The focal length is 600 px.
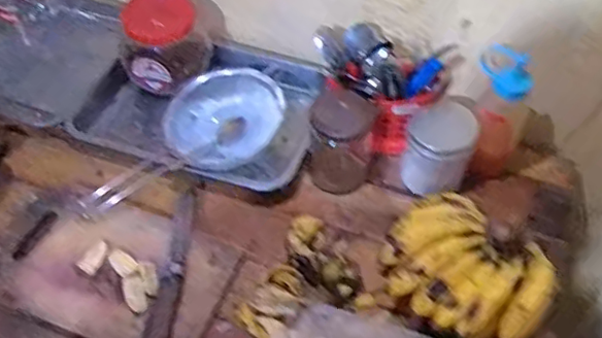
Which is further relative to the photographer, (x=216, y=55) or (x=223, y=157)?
(x=216, y=55)

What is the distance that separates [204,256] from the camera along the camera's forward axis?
76.9 centimetres

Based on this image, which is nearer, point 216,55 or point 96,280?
point 96,280

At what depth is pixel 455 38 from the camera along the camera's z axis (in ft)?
2.622

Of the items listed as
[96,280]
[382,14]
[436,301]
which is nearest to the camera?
[436,301]

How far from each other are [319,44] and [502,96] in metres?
0.259

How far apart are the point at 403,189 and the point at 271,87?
242 mm

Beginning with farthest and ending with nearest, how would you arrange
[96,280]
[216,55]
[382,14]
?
[216,55]
[382,14]
[96,280]

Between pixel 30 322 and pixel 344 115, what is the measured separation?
46.3 centimetres

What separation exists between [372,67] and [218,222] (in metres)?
0.295

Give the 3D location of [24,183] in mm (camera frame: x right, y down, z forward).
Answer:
(-403, 22, 878)

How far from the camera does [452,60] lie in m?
0.853

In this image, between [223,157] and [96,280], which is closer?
[96,280]

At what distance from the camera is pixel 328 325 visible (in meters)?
0.704

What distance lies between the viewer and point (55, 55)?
1.049 metres

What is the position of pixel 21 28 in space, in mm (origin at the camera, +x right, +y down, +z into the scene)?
(-481, -242, 1038)

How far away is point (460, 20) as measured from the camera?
0.780 metres

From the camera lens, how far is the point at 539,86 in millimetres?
804

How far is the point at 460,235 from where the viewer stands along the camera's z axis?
2.410ft

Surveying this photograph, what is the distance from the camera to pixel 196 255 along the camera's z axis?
0.766m

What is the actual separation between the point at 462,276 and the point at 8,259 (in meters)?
0.564

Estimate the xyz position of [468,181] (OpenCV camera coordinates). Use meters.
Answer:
(0.236, 0.018, 0.849)

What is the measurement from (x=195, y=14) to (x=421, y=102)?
0.359m
